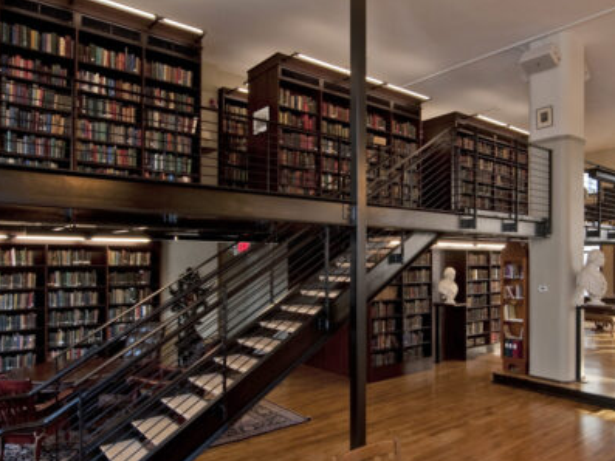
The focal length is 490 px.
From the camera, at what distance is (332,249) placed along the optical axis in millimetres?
6529

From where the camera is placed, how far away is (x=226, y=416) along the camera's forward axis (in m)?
3.69

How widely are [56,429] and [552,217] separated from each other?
6.26 m

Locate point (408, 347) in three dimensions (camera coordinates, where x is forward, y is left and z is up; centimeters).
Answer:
(783, -168, -192)

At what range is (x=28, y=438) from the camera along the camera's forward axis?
474 cm

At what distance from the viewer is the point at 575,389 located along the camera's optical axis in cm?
598

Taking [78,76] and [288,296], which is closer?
[288,296]

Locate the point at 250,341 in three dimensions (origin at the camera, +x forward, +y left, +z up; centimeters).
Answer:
(476, 51, -107)

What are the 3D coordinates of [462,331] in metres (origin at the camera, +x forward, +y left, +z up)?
(8.38, -2.77, -1.80)

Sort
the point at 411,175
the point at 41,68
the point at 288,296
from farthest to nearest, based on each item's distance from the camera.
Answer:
the point at 411,175, the point at 41,68, the point at 288,296

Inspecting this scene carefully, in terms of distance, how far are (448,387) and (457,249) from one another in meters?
2.61

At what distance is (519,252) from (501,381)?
1923 mm

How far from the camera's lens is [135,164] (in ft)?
20.5

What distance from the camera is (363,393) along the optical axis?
4.01 meters

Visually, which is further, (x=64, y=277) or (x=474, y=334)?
(x=474, y=334)

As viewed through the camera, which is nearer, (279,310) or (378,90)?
(279,310)

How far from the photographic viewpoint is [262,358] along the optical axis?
387 cm

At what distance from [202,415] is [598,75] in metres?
7.93

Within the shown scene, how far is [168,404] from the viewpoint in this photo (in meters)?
4.22

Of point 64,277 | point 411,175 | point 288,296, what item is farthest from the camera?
point 411,175

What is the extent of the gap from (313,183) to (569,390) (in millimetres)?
4491

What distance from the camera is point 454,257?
8.47 metres

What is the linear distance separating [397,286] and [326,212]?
4.04 m
